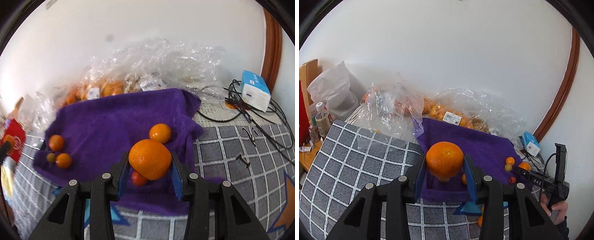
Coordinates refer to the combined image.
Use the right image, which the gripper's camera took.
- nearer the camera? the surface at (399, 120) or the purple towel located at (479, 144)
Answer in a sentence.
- Of the surface at (399, 120) and the purple towel located at (479, 144), the one in front from the camera's view is the surface at (399, 120).
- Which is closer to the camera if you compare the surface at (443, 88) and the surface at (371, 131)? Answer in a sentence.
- Between the surface at (443, 88) and the surface at (371, 131), the one closer to the camera is the surface at (371, 131).
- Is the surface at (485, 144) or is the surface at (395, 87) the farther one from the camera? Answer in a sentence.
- Of the pair the surface at (485, 144) and the surface at (395, 87), the one farther out is the surface at (485, 144).
